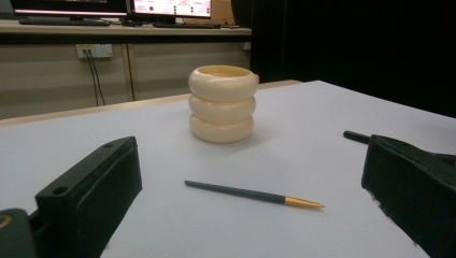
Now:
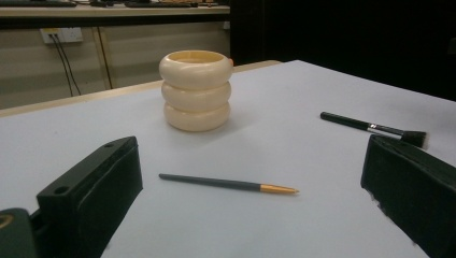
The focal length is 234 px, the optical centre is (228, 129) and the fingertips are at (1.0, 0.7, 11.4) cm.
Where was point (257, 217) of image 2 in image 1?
[282, 229]
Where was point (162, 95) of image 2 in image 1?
[189, 106]
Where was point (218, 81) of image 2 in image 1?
[244, 94]
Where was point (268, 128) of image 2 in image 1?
[291, 143]
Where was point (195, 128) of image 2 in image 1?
[219, 139]
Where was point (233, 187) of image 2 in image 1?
[258, 198]
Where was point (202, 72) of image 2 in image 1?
[230, 85]
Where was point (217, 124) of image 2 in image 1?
[241, 136]
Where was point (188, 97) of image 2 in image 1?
[214, 108]
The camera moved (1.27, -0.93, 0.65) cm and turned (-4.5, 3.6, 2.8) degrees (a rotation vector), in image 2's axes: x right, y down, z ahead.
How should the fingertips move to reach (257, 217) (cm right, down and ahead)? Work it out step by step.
Match in image 1: (282, 229)
Lens distortion: small
Corrected for the turn = (282, 229) rotated by (4.5, -3.6, -2.8) degrees = (270, 205)
Shift in x = 270 − 257 = 13 px
Pixels from centre = 270 − 228 = 42 px
Depth = (focal length × move right − pixels from centre × move ahead) / shift = (234 × 1.27 − 42 × 0.65) / 13 = (297.18 − 27.3) / 13 = 269.88 / 13 = 20.8 cm
Right of the camera = (x − centre x) × depth / focal length = (257 − 228) × 20.8 / 234 = 2.6 cm
Down from the camera = (y − centre y) × depth / focal length = (217 − 129) × 20.8 / 234 = 7.8 cm
Offset = (right, down, depth) − fingertips = (2.6, 7.8, 20.8) − (1.0, 0.7, 11.4) = (1.6, 7.1, 9.4) cm
Between the fingers? no
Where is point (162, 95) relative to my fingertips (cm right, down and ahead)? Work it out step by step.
Match in image 1: (189, 106)
Lens distortion: small
Corrected for the turn = (189, 106) rotated by (4.5, -3.6, -2.8) degrees = (172, 89)
Shift in x = 172 − 162 = 10 px
Pixels from centre = 172 − 228 = -56 px
Depth = (focal length × move right − pixels from centre × move ahead) / shift = (234 × 1.27 − (-56) × 0.65) / 10 = (297.18 − (-36.4)) / 10 = 333.58 / 10 = 33.4 cm
Right of the camera = (x − centre x) × depth / focal length = (162 − 228) × 33.4 / 234 = -9.4 cm
Down from the camera = (y − centre y) × depth / focal length = (95 − 129) × 33.4 / 234 = -4.9 cm
Offset = (right, down, depth) − fingertips = (-9.4, -4.9, 33.4) − (1.0, 0.7, 11.4) = (-10.4, -5.6, 22.0) cm
Between the fingers? no
